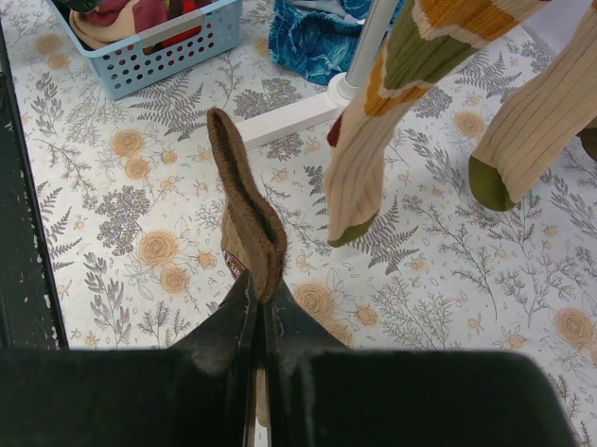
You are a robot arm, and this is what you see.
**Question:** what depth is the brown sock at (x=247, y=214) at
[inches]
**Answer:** 4.3

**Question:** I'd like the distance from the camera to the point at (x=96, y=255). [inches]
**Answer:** 16.4

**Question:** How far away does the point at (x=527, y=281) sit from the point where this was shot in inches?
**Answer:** 17.7

